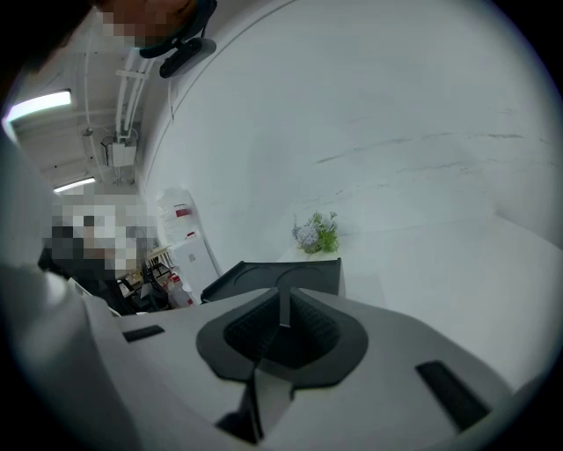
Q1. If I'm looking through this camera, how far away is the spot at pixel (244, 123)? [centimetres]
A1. 54.7 centimetres.

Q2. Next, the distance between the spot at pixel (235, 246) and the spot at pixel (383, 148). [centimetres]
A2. 92.1 centimetres.

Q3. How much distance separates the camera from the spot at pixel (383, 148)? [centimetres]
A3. 33.5 centimetres.

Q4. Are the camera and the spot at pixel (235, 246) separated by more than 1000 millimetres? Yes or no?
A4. No.

